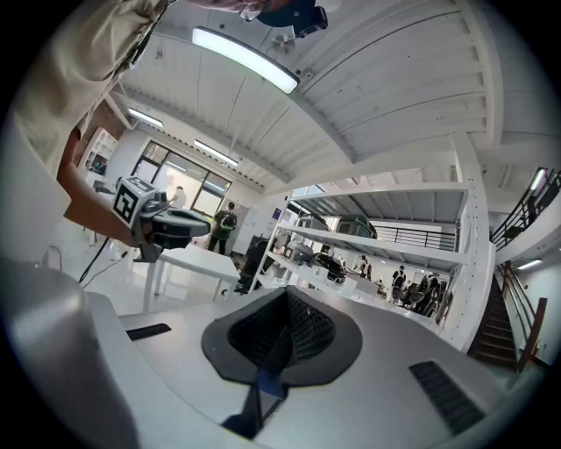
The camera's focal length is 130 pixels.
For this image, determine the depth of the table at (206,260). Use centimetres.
120.3
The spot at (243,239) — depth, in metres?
4.538
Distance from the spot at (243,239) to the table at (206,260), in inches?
134.5
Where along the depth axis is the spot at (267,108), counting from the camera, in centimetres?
157.7
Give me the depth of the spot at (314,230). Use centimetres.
127.0
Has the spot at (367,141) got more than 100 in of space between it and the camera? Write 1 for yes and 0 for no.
0
